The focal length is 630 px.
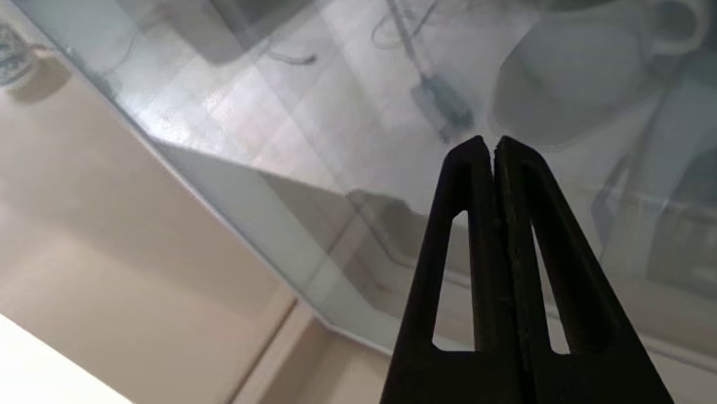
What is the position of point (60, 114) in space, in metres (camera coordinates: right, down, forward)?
(-0.304, -0.090, 0.692)

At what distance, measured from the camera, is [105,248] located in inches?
20.63

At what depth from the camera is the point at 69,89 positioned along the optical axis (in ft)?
2.350

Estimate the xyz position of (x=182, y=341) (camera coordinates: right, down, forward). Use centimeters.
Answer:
(-11.3, 9.1, 43.1)

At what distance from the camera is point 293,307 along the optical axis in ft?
1.243

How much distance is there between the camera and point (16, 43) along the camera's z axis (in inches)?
29.11

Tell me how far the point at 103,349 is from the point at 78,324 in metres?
0.040

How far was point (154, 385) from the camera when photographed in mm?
418

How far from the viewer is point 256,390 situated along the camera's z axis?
357mm

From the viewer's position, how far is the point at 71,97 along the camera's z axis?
27.82 inches

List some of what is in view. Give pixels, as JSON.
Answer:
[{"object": "cup", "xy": [583, 46]}]

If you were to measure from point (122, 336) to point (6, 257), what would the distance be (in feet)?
0.593

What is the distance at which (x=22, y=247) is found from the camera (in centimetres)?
57.0
